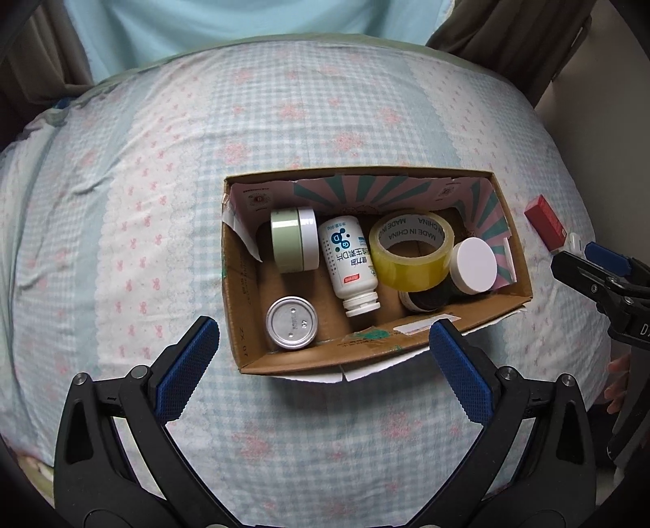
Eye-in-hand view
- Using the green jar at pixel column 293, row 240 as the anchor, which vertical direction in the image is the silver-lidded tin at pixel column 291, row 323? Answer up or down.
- Down
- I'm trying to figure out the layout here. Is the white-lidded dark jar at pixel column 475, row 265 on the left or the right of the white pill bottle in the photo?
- Right
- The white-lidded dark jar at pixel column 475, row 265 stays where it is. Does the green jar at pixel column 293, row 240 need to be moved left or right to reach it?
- Right
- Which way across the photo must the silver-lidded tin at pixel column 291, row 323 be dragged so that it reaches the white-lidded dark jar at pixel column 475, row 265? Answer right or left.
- Right
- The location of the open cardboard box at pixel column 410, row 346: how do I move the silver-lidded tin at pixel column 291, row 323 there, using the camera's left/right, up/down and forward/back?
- Right by 10.3 cm; down by 0.7 cm; back by 5.0 cm
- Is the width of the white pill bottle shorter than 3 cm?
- Nope
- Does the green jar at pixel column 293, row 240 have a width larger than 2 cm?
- Yep
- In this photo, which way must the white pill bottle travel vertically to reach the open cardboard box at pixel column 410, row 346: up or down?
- Down
